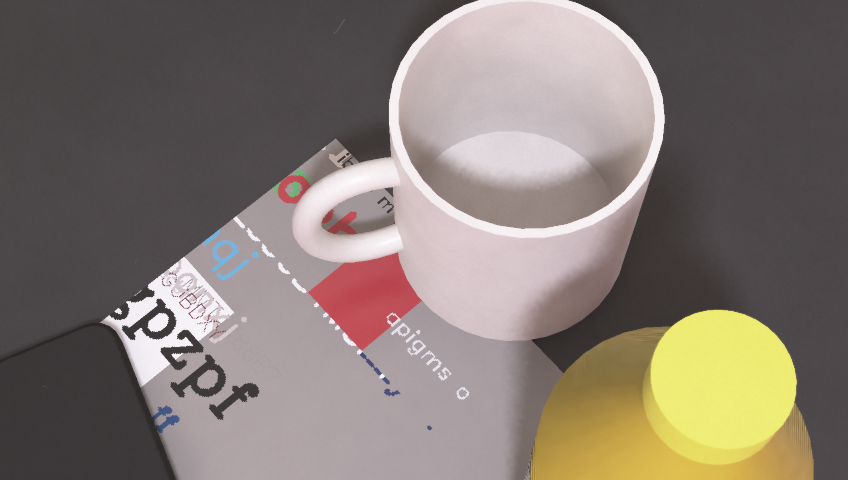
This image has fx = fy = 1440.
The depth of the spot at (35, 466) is 50.3 centimeters.
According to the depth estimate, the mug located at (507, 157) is 55.3 centimeters from the camera.
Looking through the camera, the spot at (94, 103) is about 56.9 centimeters away.
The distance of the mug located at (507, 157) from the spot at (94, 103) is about 16.4 centimeters.
